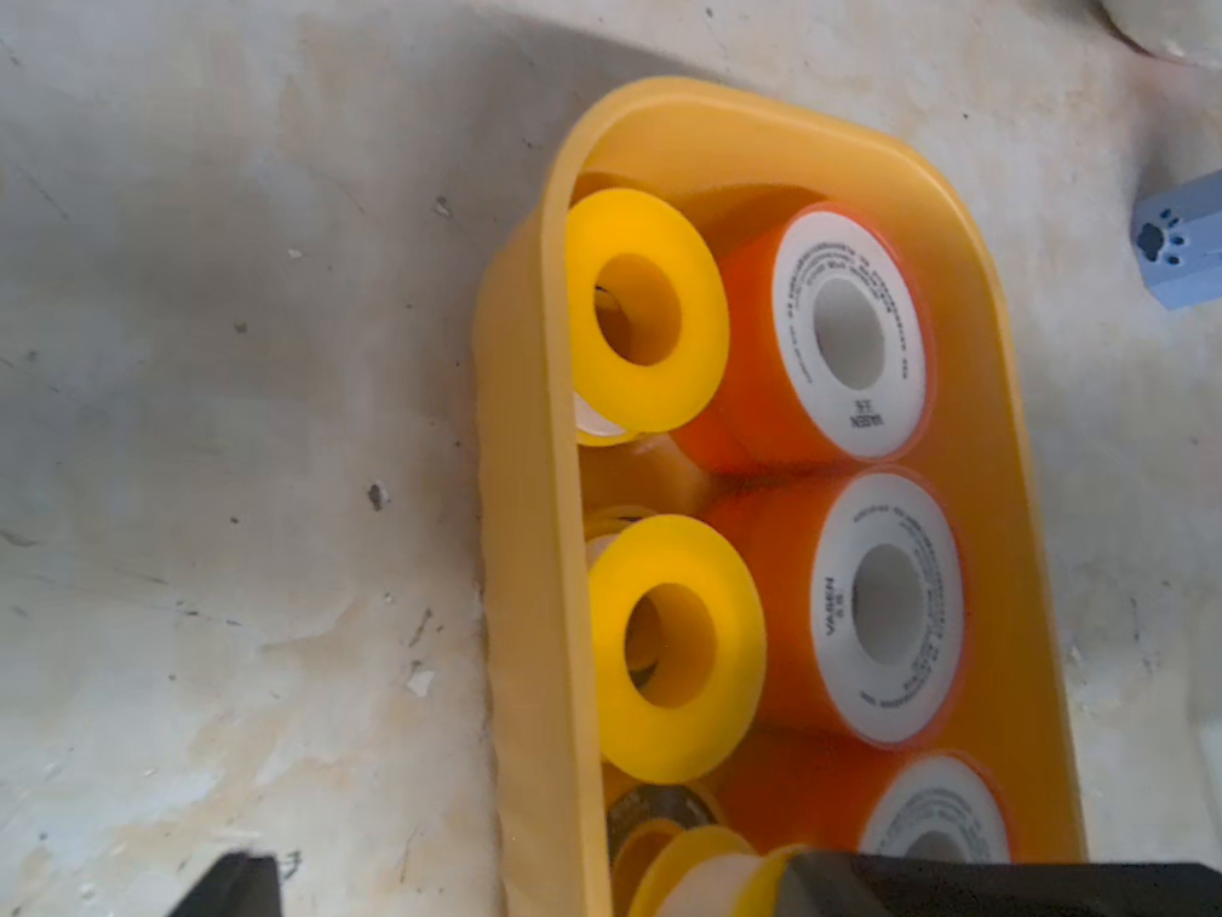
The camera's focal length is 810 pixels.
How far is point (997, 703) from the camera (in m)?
0.235
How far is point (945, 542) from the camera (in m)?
0.236
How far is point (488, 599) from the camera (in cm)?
21.7
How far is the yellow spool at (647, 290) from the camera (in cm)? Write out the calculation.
Actual size ≈ 5.8 cm
Endpoints: (641, 191), (656, 431)
Apparent size = √((656 - 641)² + (431 - 191)²) = 240 px
Distance = focal length · actual size / apparent size = 810 · 5.8 / 240 = 19.6 cm
